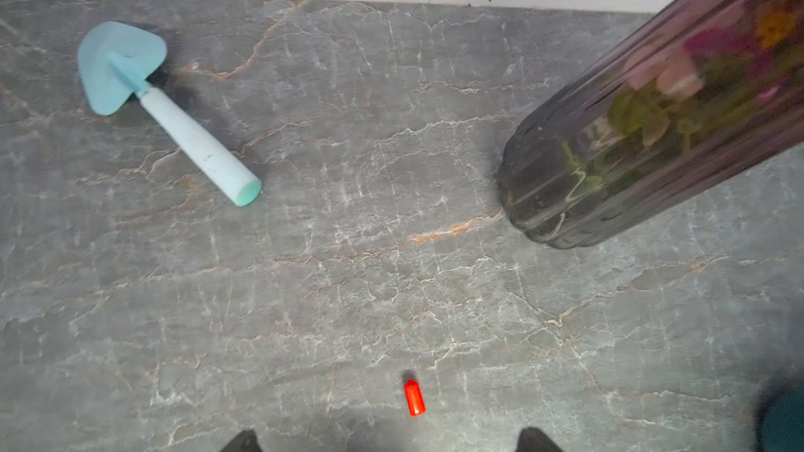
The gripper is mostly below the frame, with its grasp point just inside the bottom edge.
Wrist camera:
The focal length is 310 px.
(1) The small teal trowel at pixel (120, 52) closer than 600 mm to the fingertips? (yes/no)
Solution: yes
